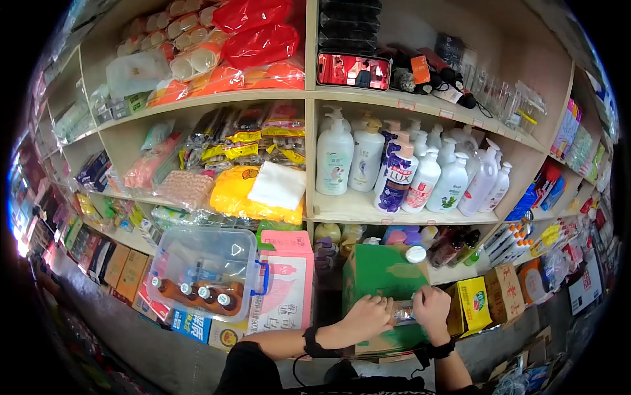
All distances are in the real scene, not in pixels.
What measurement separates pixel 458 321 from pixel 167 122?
1.610m

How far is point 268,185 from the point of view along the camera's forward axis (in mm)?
597

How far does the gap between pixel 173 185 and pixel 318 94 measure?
2.079 ft

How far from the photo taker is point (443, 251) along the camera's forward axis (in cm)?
78.3

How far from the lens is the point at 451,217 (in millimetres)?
624

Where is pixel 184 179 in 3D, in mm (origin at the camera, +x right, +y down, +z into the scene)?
(-504, -38, 637)

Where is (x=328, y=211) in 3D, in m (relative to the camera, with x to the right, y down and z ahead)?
(0.030, 0.069, 0.629)

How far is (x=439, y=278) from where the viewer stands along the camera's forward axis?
0.894 metres

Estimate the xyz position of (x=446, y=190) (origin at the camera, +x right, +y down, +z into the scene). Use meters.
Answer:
(0.405, 0.003, 0.553)

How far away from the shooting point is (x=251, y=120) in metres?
0.608

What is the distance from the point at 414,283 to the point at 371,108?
1.800ft

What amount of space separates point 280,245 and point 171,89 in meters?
0.529

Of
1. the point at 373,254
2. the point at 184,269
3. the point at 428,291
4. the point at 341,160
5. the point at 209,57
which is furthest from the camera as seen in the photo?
the point at 184,269

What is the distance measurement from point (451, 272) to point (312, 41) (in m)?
1.208

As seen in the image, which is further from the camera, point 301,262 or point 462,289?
point 462,289

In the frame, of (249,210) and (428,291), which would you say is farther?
(249,210)

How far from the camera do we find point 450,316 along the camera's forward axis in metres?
0.690

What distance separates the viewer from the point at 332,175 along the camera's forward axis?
0.612 meters

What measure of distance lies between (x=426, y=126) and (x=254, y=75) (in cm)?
59.9

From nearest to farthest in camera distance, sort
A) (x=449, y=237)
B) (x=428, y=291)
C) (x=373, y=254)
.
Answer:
(x=428, y=291)
(x=373, y=254)
(x=449, y=237)

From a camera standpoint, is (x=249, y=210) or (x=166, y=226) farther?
(x=166, y=226)

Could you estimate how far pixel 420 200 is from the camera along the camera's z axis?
0.577m

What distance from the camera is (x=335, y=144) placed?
1.791 ft
